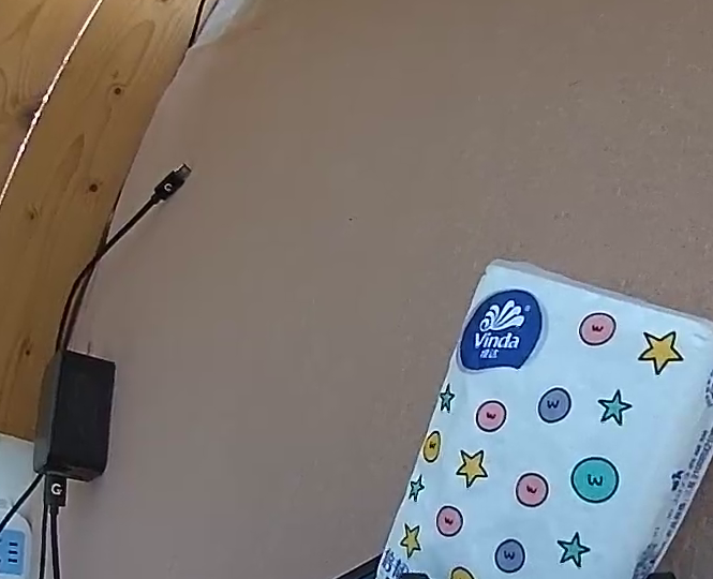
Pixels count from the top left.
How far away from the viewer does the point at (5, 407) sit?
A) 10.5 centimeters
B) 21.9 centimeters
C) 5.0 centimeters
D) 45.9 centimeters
D
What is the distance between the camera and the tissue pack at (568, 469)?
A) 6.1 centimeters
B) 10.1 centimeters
B
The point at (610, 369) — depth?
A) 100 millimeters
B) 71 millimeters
A
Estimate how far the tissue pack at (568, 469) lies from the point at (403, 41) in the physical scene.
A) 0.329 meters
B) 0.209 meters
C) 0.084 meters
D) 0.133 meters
B
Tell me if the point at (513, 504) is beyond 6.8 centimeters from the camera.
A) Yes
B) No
A
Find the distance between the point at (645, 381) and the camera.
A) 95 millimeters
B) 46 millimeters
A
